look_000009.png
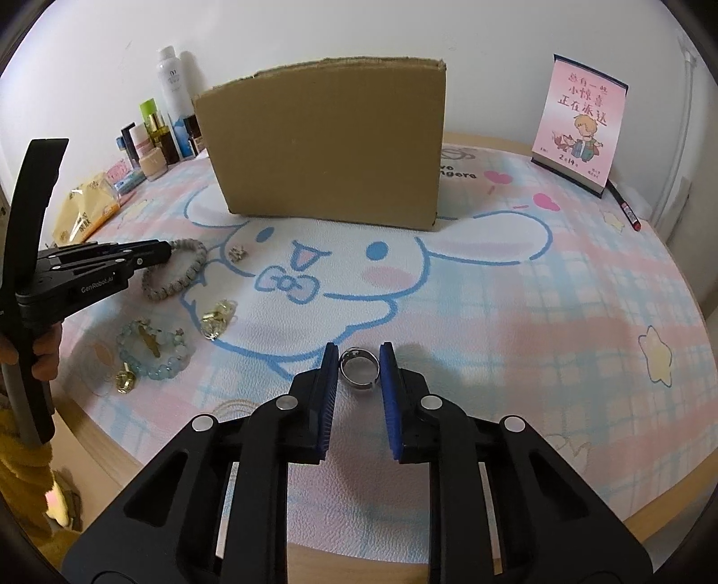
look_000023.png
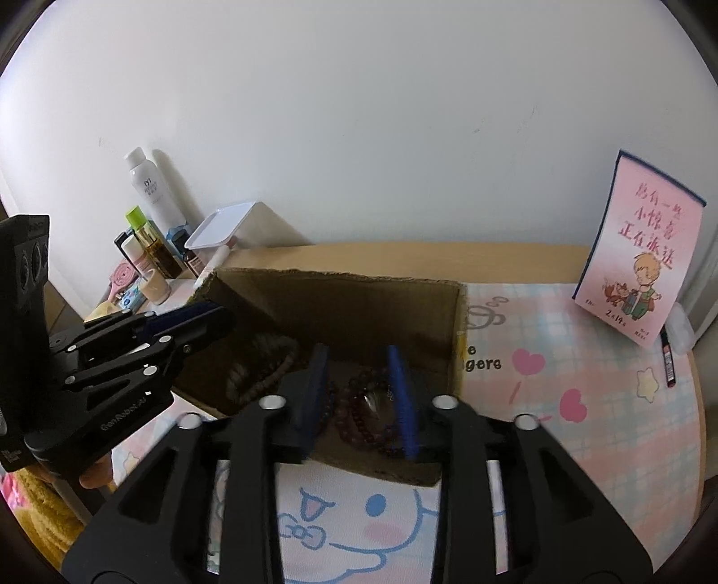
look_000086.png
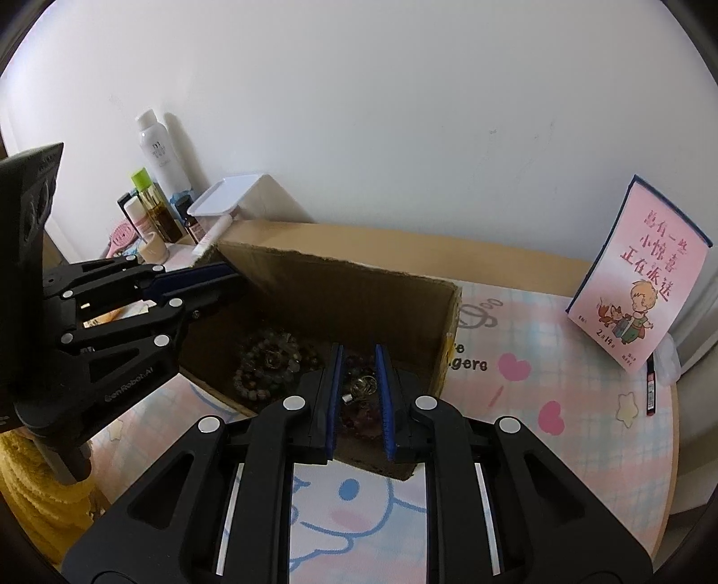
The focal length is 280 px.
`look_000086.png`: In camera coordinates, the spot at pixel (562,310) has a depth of 23.1 cm.
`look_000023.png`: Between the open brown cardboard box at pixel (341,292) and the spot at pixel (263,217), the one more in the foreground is the open brown cardboard box at pixel (341,292).
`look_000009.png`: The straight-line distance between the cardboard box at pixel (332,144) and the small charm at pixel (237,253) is 10.6 cm.
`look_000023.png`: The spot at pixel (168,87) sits 24.2 cm from the camera.
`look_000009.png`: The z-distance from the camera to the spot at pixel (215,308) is 16.1 cm.
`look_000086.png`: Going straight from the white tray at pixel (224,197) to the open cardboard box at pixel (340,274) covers 27.2 cm.
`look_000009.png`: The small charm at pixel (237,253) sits 19.4 cm from the camera.
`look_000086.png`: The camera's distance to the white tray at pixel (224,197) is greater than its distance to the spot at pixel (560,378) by 14.8 cm.
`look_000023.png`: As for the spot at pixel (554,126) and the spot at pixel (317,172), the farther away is the spot at pixel (317,172).
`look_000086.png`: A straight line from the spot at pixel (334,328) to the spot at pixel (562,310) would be 23.4 cm long.
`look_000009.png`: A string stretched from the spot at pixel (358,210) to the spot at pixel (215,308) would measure 11.8 cm.
